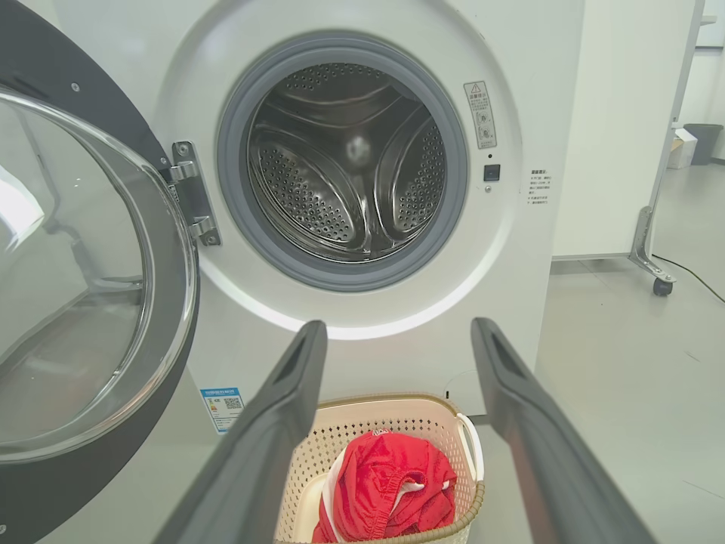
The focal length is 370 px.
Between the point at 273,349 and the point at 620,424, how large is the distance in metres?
0.619

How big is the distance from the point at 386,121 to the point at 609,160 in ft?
2.333

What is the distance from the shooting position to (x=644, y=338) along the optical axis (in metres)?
0.830

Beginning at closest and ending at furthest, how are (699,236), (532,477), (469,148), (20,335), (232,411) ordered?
(532,477) → (20,335) → (469,148) → (232,411) → (699,236)

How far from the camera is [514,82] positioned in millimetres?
403

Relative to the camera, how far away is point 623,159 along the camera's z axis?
0.978 meters

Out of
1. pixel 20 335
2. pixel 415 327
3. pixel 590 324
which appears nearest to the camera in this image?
pixel 20 335

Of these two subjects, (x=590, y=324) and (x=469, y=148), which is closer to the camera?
(x=469, y=148)

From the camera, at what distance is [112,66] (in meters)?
0.418

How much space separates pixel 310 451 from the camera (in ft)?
1.822

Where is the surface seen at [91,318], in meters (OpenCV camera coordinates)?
(-0.238, 0.041, 0.339)

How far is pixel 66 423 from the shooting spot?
315 millimetres

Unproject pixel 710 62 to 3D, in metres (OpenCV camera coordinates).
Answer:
(2.519, -1.533, 2.352)

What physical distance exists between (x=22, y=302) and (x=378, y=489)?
0.411 meters

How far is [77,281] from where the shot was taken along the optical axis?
32.0 cm

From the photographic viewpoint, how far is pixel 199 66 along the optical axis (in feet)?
1.402

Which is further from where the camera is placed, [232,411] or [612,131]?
[612,131]

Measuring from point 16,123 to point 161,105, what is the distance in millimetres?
203

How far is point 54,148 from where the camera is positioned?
0.917 ft

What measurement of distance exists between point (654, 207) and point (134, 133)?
1.294 meters

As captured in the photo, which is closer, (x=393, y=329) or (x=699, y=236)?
(x=393, y=329)

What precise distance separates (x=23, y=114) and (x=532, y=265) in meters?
0.542

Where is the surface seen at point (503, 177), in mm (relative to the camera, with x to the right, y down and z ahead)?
(184, -121, 468)
